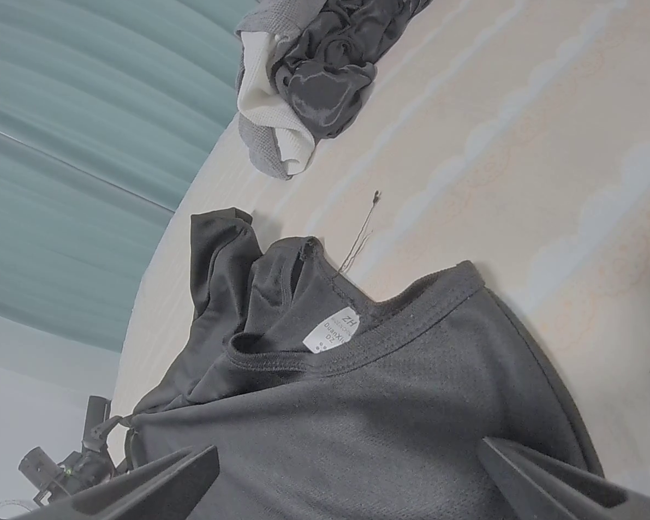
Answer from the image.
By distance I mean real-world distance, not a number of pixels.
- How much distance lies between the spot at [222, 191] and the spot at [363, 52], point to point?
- 37.3 cm
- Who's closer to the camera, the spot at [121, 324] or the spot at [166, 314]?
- the spot at [166, 314]
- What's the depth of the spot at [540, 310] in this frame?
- 8.5 cm
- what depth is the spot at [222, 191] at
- 55.1 cm
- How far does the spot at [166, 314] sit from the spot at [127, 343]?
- 74.7 cm
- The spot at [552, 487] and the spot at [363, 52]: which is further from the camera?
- the spot at [363, 52]
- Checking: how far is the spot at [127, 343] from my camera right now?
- 103.1 cm
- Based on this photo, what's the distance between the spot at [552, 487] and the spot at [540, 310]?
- 6.1 cm
